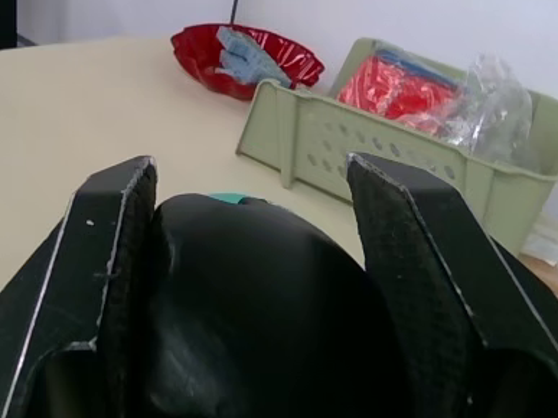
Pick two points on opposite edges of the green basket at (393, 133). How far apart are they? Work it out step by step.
Real size ≈ 29.0 cm
Edge pixels: (256, 88), (552, 185)
Apparent size = √((552 − 256)² + (185 − 88)²) = 311 px
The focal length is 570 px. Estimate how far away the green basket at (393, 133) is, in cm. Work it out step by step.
Distance = focal length × real size / apparent size = 570 × 29.0 / 311 = 53.2 cm
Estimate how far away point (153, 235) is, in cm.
8.3
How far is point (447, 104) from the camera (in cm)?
63.5
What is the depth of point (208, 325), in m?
0.069
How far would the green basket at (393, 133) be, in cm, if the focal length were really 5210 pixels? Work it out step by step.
Distance = focal length × real size / apparent size = 5210 × 29.0 / 311 = 485.8 cm
